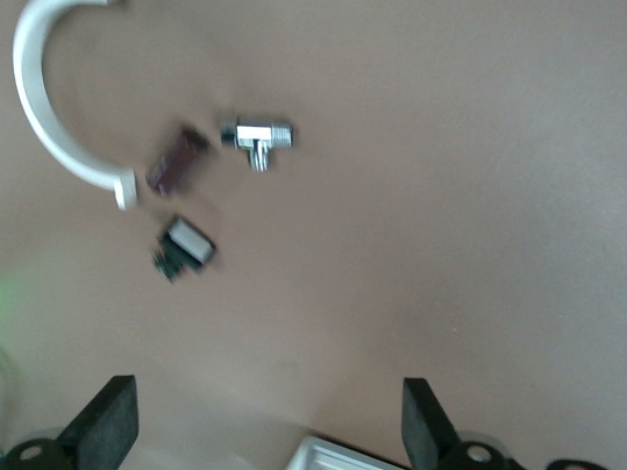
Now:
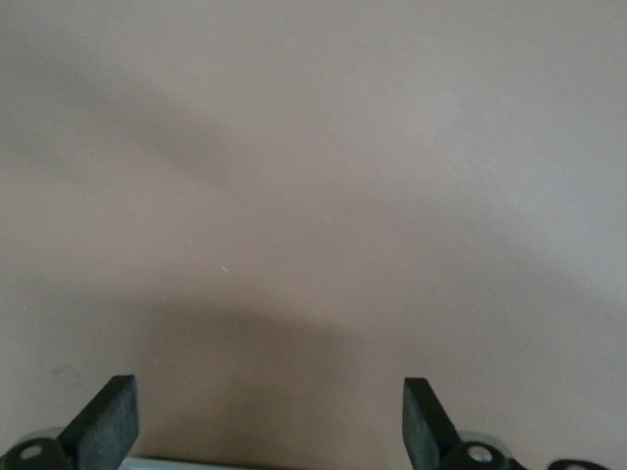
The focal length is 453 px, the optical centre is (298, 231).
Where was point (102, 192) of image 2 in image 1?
[380, 253]
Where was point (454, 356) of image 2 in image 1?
[612, 439]
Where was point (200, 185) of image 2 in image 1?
[463, 267]
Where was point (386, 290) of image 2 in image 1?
[579, 378]
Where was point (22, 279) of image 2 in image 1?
[286, 296]
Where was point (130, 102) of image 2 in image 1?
[435, 195]
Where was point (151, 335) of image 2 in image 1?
[370, 360]
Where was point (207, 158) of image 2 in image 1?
[479, 250]
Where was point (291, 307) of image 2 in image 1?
[493, 370]
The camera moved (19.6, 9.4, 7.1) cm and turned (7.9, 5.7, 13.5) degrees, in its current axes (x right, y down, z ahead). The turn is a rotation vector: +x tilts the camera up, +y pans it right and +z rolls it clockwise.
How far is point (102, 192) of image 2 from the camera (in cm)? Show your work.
Match in image 1: (380, 253)
Lens distortion: small
Corrected for the turn = (380, 253) rotated by (-7.9, -5.7, -13.5) degrees = (345, 301)
Shift in x = 345 − 102 = 243 px
Pixels from centre = 345 − 298 = 47 px
Depth = (focal length × move right − pixels from centre × move ahead) / shift = (453 × 19.6 − 47 × 7.1) / 243 = (8878.8 − 333.7) / 243 = 8545.1 / 243 = 35.2 cm
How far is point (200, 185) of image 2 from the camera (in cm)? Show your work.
Match in image 1: (463, 267)
Lens distortion: small
Corrected for the turn = (463, 267) rotated by (-7.9, -5.7, -13.5) degrees = (427, 294)
Shift in x = 427 − 200 = 227 px
Pixels from centre = 427 − 298 = 129 px
Depth = (focal length × move right − pixels from centre × move ahead) / shift = (453 × 19.6 − 129 × 7.1) / 227 = (8878.8 − 915.9) / 227 = 7962.9 / 227 = 35.1 cm
